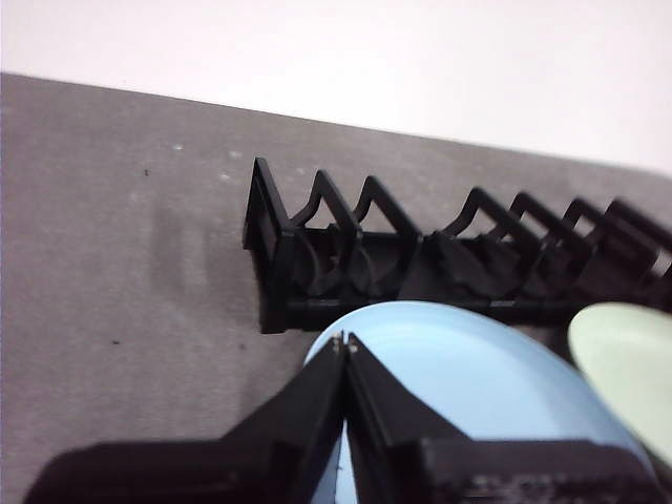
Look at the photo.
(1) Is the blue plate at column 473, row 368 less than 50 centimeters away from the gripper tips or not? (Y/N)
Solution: Y
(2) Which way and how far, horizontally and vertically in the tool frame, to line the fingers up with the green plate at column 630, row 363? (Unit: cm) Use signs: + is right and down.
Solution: 23.5, 15.1
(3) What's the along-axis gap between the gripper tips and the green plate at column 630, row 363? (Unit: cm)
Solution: 22.2
